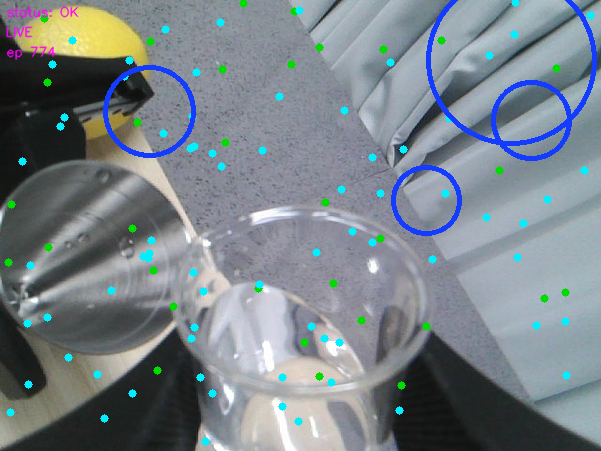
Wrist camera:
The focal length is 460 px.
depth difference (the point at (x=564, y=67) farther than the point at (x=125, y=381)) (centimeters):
35.4
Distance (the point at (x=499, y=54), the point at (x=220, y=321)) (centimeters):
44.7
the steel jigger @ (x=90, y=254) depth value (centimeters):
12.0
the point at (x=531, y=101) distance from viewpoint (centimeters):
46.6
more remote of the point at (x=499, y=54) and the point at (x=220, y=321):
point at (x=499, y=54)
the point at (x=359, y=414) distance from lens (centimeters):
9.0
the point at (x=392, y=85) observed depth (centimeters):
54.5
